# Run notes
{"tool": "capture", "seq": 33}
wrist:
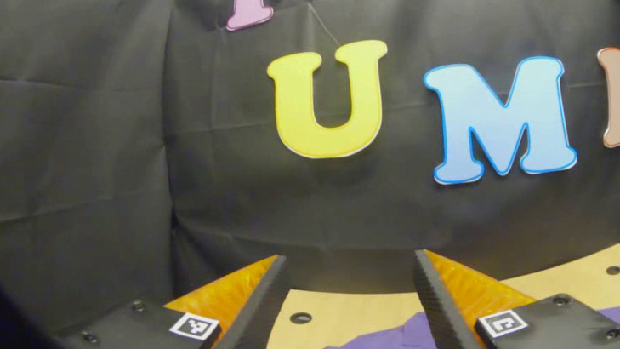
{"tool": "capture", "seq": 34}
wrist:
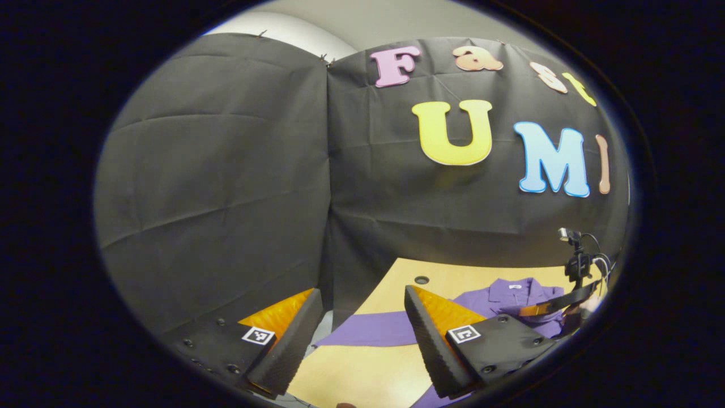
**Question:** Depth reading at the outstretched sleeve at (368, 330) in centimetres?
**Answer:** Somewhere near 38.8 centimeters.

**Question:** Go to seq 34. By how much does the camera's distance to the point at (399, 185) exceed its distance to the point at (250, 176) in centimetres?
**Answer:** Around 19.5 centimeters deeper.

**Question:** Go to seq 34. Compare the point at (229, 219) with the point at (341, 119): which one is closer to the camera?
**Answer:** The point at (229, 219) is the nearer one.

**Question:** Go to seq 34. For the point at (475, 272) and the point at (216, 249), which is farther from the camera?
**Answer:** Looks like the point at (475, 272).

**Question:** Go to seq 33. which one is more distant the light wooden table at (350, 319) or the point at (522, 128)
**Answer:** I think the light wooden table at (350, 319).

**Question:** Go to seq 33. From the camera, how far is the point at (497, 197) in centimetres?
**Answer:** Somewhere near 52.5 centimeters.

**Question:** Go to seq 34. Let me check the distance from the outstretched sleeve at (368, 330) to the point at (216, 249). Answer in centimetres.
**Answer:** Around 58.8 centimeters.

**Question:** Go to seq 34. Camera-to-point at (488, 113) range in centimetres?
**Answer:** 53.3 centimeters or so.

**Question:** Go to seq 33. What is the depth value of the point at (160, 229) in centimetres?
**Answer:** Somewhere near 92.9 centimeters.

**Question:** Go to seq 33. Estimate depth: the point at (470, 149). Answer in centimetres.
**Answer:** Around 54.6 centimeters.

